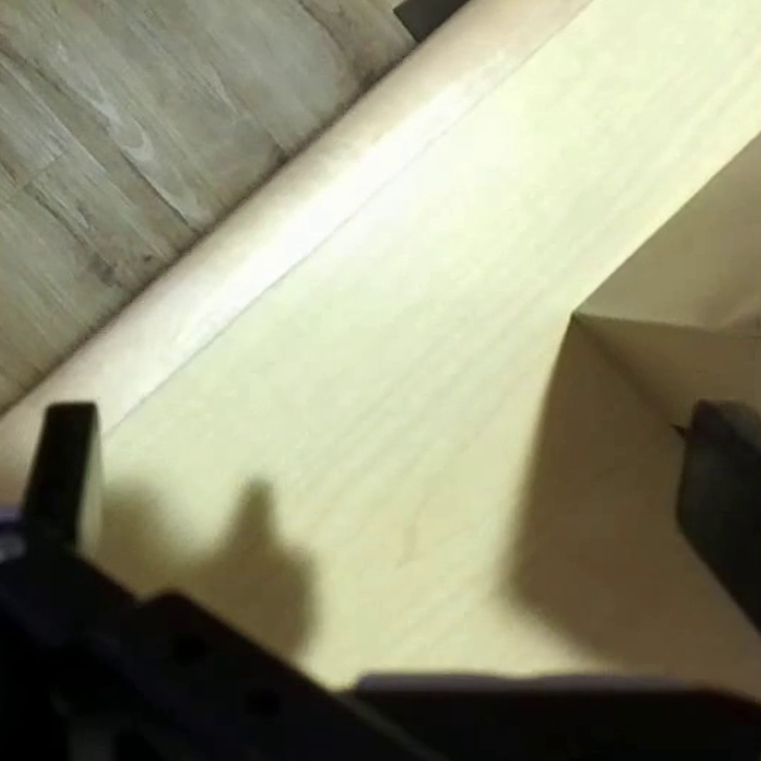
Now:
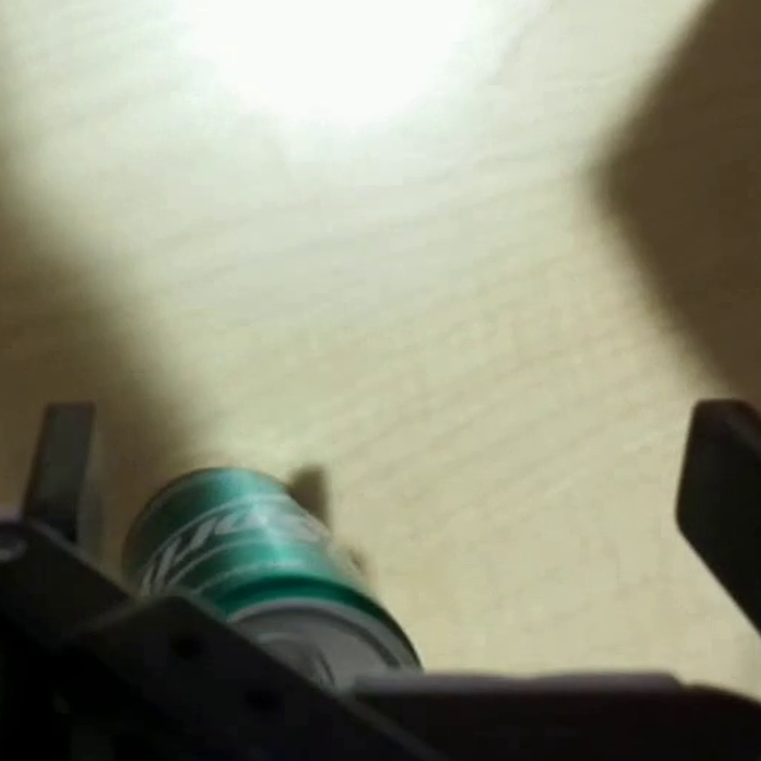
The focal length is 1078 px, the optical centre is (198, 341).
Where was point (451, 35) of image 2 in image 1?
[362, 548]
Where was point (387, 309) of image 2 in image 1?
hidden
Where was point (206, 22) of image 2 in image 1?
hidden
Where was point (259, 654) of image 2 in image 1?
on the gripper
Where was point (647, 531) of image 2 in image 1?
out of view
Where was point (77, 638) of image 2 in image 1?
on the gripper
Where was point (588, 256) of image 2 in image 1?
[518, 650]
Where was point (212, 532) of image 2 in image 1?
out of view
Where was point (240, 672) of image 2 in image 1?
on the gripper
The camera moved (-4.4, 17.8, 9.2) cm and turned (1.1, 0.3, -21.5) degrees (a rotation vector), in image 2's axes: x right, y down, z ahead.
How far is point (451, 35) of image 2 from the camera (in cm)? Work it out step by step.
In image 1: (362, 548)
Lens distortion: small
Without the rotation = (362, 548) rotated by (-1.1, -0.3, 21.5) degrees = (266, 614)
Disparity in y = 614 − 35 = 579 px
Pixels from centre = 614 − 341 = 273 px
Depth = (focal length × move down − pixels from centre × move ahead) / disparity = (1078 × 17.8 − 273 × 9.2) / 579 = (19188.4 − 2511.6) / 579 = 16676.8 / 579 = 28.8 cm
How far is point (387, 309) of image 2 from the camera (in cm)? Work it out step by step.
In image 1: hidden, so can't triangulate
Estimated depth ≈ 29.4 cm
